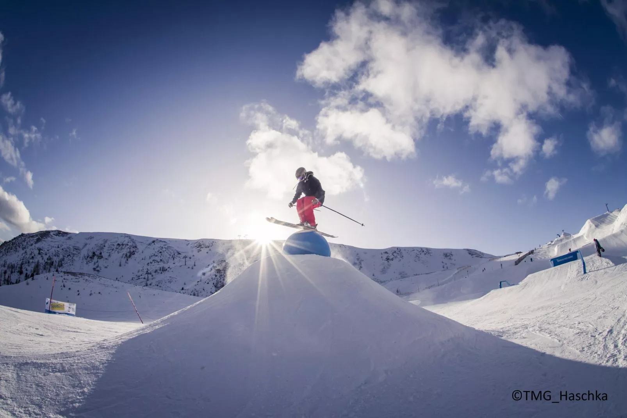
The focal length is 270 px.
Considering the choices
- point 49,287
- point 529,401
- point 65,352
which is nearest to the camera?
point 529,401

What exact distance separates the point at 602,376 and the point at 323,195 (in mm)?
7665

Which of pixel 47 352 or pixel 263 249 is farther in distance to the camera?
pixel 263 249

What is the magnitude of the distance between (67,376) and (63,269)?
8171cm

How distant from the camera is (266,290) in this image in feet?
22.5

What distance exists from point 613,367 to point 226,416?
615cm

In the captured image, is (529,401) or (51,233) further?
(51,233)

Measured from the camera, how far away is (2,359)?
448 cm

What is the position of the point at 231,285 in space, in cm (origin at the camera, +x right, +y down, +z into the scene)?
(-237, 220, 769)

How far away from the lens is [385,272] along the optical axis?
78.1 meters

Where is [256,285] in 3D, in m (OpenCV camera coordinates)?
(-1.53, 2.04, 7.11)

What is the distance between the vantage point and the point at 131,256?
7012 centimetres

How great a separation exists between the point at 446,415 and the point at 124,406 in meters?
4.46

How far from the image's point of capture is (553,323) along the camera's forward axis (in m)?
7.02

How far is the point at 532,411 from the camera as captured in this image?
3732 millimetres

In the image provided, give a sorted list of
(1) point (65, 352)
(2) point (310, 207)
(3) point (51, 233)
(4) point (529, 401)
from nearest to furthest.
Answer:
(4) point (529, 401)
(1) point (65, 352)
(2) point (310, 207)
(3) point (51, 233)

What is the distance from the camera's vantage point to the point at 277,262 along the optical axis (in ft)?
26.9

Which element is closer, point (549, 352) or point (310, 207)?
point (549, 352)

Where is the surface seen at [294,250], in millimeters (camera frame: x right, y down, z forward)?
(-642, 1394, 8844)

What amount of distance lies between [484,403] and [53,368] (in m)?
6.77

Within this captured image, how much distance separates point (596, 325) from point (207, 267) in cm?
6913

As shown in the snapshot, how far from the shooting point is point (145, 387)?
406 centimetres

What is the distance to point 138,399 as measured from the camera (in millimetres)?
3803
